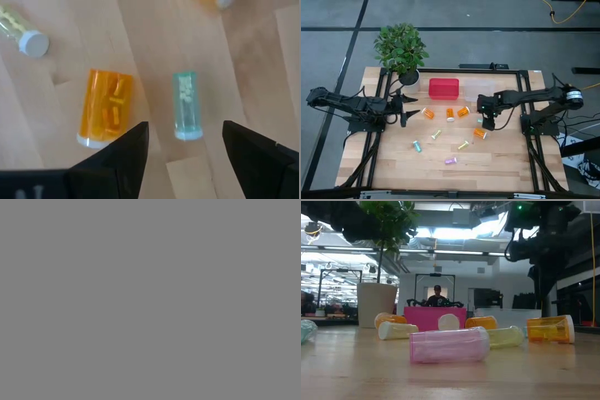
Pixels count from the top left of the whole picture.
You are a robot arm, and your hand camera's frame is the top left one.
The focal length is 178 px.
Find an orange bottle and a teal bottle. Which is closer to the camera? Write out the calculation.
Orange bottle: at (107, 107), depth ≈ 16.3 cm
Teal bottle: at (187, 105), depth ≈ 18.7 cm
Comparison: 16.3 < 18.7
Closer to the camera: orange bottle
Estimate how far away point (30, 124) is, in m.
0.216
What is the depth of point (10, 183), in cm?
3.4
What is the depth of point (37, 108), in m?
0.211
